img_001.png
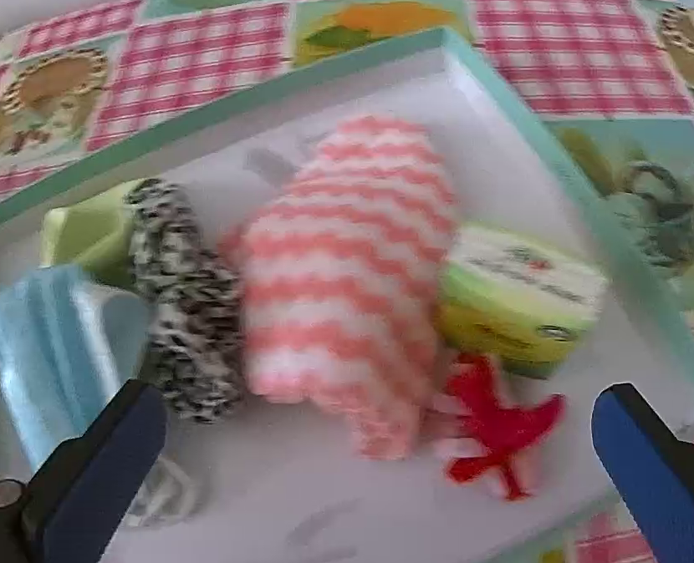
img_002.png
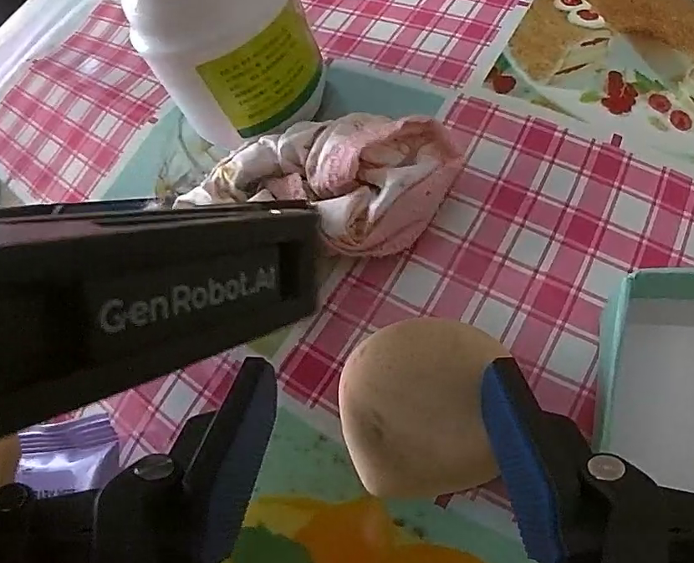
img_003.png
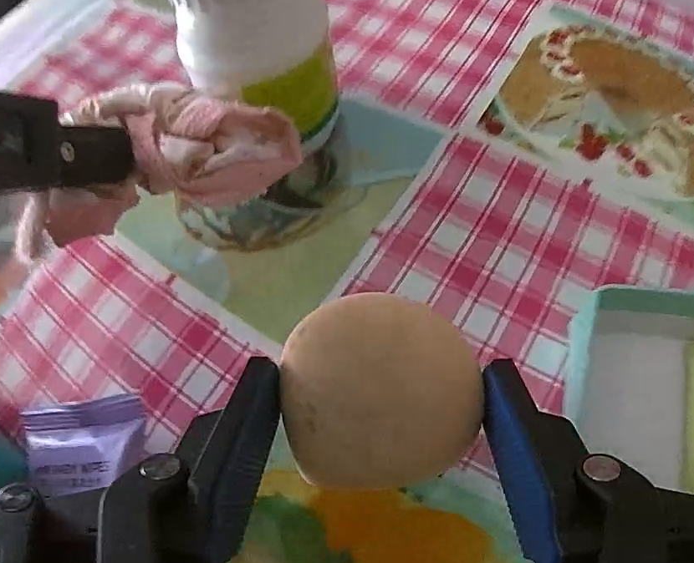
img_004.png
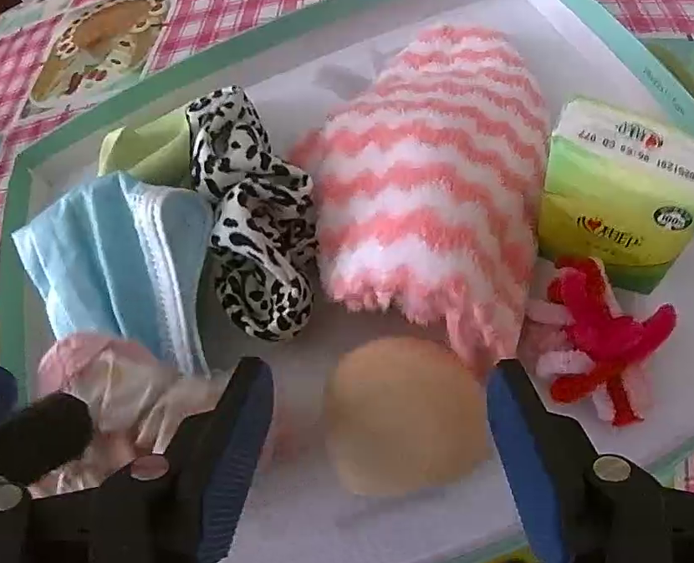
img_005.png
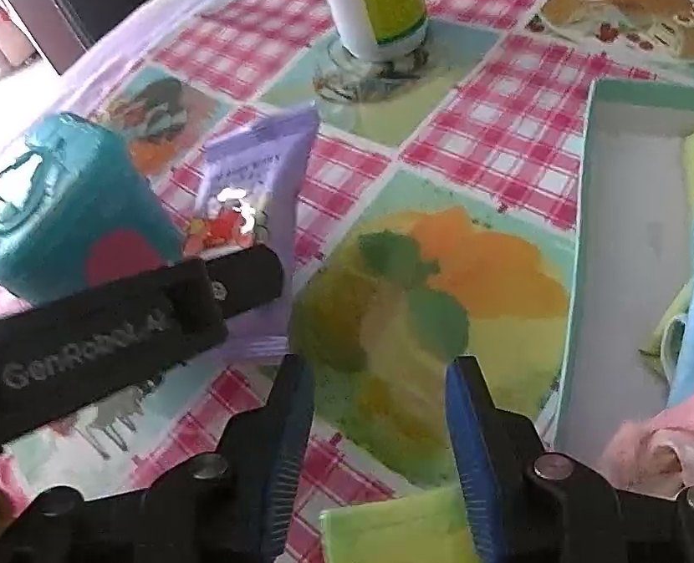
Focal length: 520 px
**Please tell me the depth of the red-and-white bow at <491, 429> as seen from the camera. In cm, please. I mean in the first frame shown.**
16.3 cm

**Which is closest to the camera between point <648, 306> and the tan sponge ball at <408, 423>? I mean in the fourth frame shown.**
the tan sponge ball at <408, 423>

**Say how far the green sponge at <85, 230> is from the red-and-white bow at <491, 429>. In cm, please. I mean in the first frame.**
17.4 cm

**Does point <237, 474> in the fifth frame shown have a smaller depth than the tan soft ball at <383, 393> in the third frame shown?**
yes

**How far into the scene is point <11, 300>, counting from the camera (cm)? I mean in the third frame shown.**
20.3 cm

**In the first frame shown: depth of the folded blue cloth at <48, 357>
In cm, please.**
16.9 cm

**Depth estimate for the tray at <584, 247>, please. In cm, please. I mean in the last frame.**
17.5 cm

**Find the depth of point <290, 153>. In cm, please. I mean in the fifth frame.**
19.1 cm

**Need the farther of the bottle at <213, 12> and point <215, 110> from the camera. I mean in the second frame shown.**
point <215, 110>

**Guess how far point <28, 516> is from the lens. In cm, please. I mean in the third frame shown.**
6.6 cm

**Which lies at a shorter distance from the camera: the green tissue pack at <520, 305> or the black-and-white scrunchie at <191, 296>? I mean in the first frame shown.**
the green tissue pack

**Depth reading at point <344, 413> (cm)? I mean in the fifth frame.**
19.3 cm

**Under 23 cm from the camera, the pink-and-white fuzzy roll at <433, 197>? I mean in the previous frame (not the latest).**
yes

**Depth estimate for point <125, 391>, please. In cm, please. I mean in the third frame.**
17.8 cm

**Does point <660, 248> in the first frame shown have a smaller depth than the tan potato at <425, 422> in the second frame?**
no

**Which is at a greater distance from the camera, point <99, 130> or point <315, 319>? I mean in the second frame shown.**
point <99, 130>

